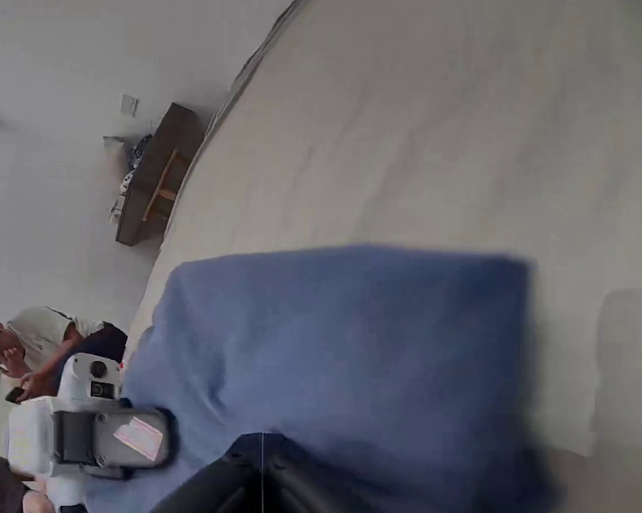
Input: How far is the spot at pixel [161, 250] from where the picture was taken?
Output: About 99.4 centimeters.
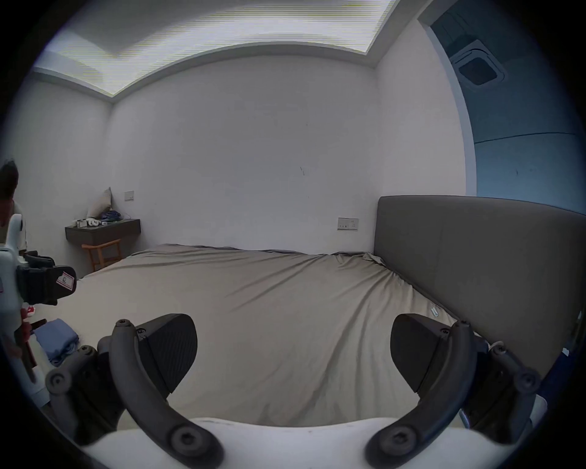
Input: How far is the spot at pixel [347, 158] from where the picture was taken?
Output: About 126.7 centimeters.
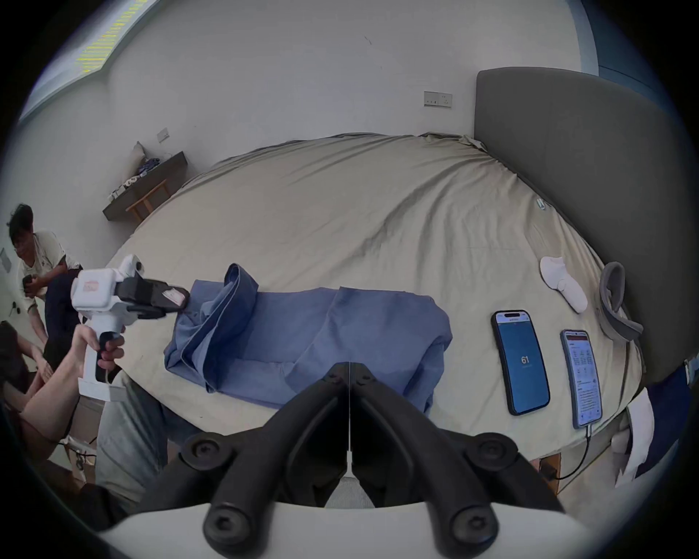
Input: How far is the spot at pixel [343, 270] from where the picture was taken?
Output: About 34.5 centimeters.
